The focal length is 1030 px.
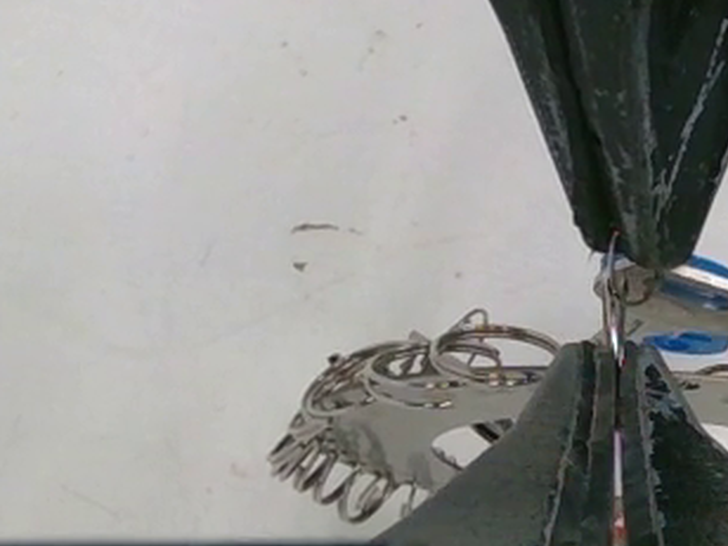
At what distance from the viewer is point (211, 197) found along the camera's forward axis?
42.8 centimetres

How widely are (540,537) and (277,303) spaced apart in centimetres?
32.8

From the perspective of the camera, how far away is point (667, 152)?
131 mm

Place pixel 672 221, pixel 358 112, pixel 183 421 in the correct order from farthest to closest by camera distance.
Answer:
pixel 358 112 → pixel 183 421 → pixel 672 221

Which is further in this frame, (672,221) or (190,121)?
(190,121)

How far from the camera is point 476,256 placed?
393mm

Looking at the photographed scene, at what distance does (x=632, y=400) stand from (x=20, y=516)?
325 millimetres

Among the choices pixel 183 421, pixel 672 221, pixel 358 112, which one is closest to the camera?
pixel 672 221

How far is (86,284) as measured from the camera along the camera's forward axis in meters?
0.426

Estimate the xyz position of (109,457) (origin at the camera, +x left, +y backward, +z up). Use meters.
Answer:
(0.086, -0.398, -0.065)

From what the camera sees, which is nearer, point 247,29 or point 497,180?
point 497,180

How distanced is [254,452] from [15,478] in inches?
3.30

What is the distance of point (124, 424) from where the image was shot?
1.317ft

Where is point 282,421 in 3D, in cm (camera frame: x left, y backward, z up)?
(2.7, -38.7, -5.3)

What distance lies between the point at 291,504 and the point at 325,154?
13.6 centimetres

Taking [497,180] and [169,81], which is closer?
[497,180]

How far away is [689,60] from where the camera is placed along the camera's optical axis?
0.125 meters

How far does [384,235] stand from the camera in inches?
15.97

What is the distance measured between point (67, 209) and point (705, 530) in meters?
0.390

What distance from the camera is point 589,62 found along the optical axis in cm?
11.5

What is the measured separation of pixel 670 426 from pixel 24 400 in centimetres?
34.5

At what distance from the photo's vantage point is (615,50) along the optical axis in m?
0.114

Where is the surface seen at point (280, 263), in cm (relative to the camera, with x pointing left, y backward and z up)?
(3.0, -41.1, 0.4)
